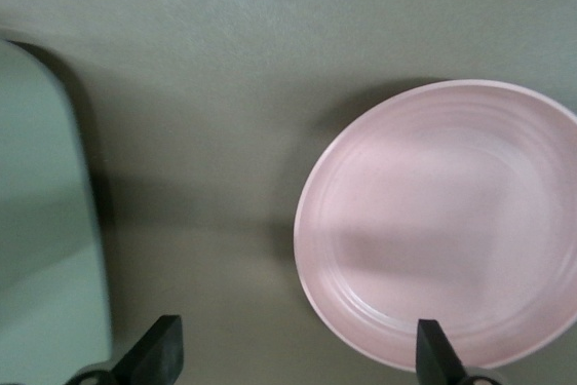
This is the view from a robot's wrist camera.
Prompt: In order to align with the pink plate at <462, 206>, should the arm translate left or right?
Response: right

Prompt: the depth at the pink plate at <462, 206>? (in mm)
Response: 264mm

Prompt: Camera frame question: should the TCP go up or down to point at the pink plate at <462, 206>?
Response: up

